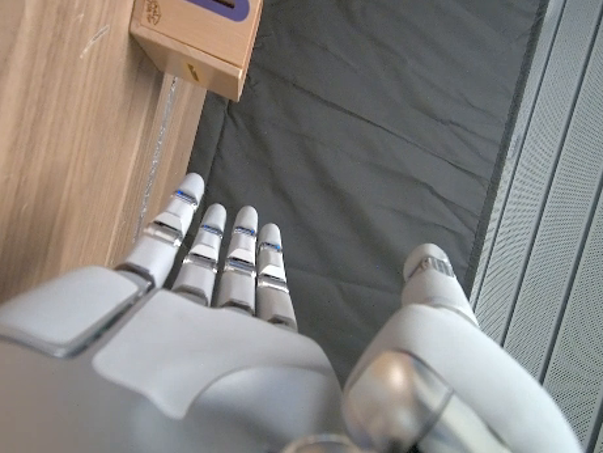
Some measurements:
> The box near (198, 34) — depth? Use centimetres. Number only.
23
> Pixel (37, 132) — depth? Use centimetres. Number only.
14
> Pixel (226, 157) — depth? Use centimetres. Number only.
66
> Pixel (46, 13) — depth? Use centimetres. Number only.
13
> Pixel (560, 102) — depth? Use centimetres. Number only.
157
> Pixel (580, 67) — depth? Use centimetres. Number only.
155
